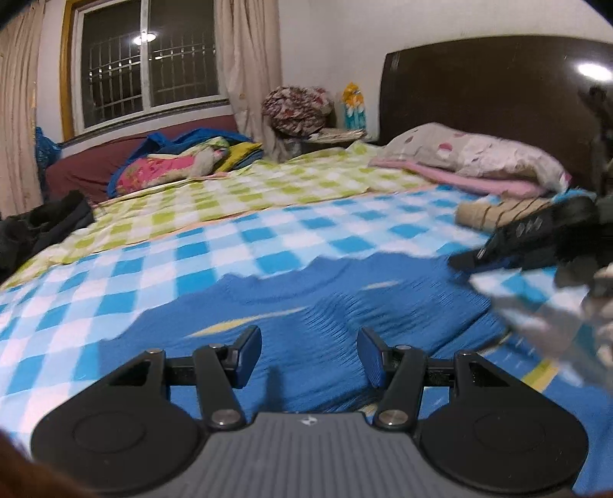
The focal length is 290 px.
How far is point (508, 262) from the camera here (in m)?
0.177

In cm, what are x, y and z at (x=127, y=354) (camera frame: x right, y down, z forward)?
(-15.5, 7.6, 19.8)

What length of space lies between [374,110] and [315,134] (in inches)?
17.06

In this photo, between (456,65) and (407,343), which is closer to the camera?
(407,343)

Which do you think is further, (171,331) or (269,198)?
(269,198)

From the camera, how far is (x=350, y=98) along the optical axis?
5.690 feet

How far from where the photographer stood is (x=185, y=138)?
169.1cm

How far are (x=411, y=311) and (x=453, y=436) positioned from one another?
0.173m

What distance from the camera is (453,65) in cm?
95.2

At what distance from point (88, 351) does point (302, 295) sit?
0.755 feet

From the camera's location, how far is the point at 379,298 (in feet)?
0.749

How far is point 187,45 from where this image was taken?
1701 millimetres

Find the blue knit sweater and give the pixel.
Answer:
(345, 306)

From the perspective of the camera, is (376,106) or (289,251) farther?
(376,106)

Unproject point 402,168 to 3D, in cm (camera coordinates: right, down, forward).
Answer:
(32.0, -33.3, 90.6)

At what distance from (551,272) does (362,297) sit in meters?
0.307

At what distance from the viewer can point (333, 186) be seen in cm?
74.6

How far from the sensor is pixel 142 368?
3.09 inches

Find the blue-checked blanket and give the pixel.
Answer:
(267, 238)
